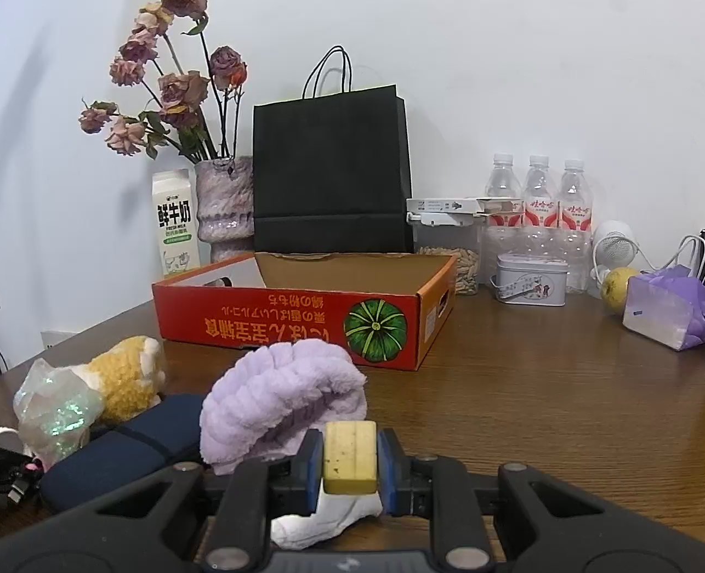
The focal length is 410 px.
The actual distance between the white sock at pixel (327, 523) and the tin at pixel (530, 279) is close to 47.8 centimeters.
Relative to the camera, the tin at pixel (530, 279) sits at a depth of 54.4 centimeters.
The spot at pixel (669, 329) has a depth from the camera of 37.0 centimeters.
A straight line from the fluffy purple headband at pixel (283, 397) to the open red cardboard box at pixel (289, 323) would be 20.5 centimeters long.
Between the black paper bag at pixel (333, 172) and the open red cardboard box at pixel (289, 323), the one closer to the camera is the open red cardboard box.
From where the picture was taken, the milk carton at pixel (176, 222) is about 66.7 centimeters away.
